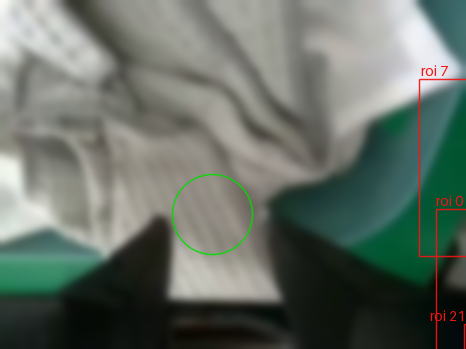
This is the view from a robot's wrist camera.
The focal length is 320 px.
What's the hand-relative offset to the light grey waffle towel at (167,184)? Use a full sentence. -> The fingertips will meet the light grey waffle towel at (167,184) after a gripper-frame move of 21 millimetres left, 1 millimetre up and 44 millimetres forward.
